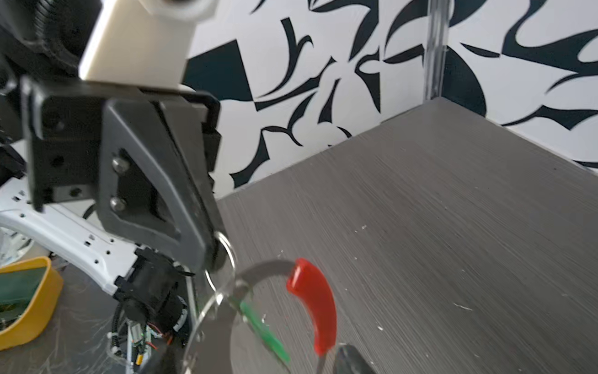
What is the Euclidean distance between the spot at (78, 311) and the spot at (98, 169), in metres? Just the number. 0.575
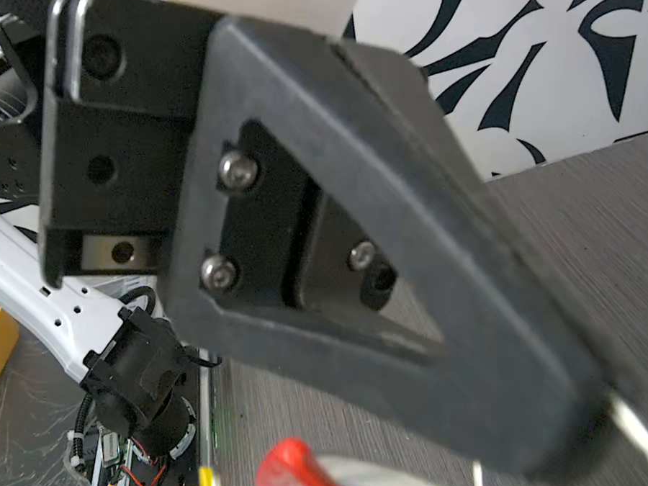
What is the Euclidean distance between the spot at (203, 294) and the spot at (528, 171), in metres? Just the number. 0.654
